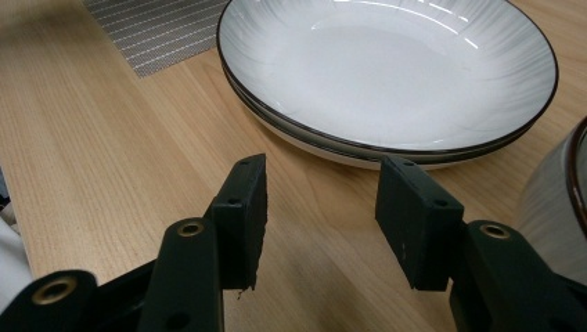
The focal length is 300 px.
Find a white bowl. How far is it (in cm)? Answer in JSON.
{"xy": [413, 78], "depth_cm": 18.6}
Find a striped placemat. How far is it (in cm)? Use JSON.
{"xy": [162, 31], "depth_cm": 22.9}
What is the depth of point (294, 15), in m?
0.21
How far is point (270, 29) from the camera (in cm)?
19.8
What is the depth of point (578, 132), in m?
0.09
